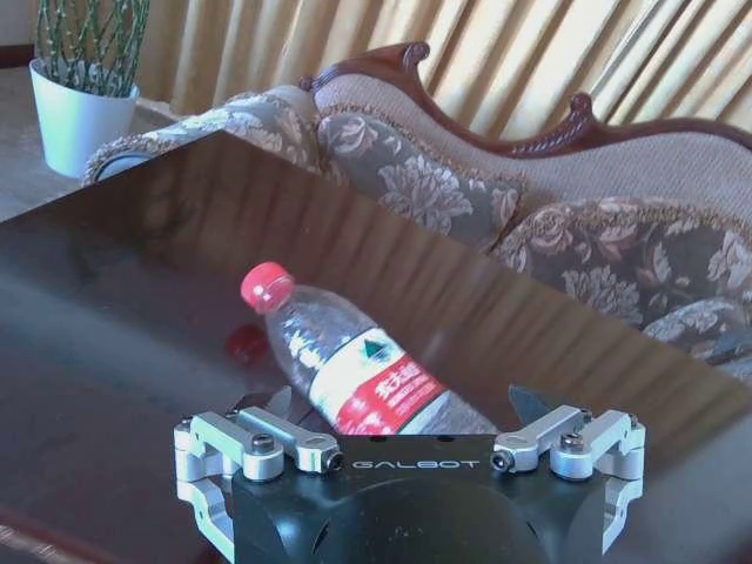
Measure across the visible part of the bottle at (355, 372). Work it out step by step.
Physical size ≈ 5.8 cm
Edges: (320, 413), (387, 336)
Size in pixels = √((387 - 320)² + (413 - 336)²) = 102 px
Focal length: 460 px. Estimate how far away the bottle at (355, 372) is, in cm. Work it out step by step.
Distance = focal length · physical size / size in pixels = 460 · 5.8 / 102 = 26.2 cm
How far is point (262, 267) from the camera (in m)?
0.302
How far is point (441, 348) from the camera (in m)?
0.396
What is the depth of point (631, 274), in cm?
144.5
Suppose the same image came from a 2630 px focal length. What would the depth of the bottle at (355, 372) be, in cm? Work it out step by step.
Distance = focal length · physical size / size in pixels = 2630 · 5.8 / 102 = 149.5 cm
